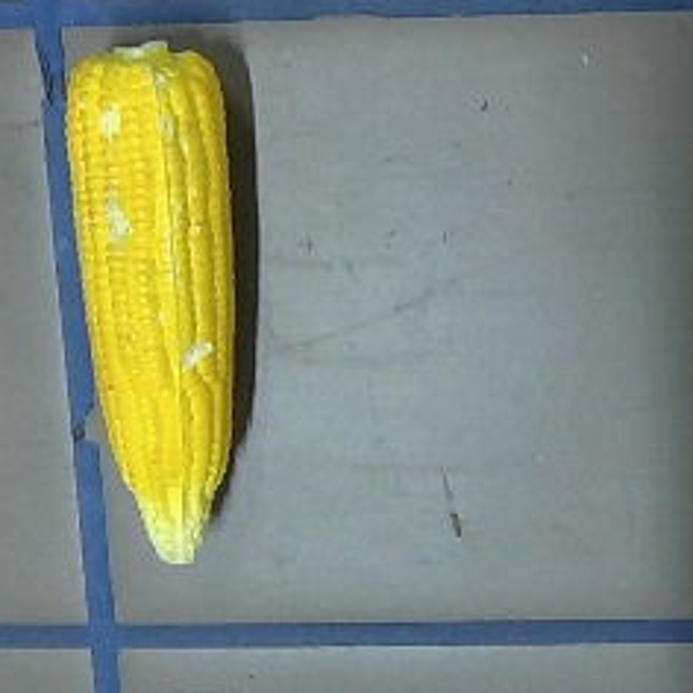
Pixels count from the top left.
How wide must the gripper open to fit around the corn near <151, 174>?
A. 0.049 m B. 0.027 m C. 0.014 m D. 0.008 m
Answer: A
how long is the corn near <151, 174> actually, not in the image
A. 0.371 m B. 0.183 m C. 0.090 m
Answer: B
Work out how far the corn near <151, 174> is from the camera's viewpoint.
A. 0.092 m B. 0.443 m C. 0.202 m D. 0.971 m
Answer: B
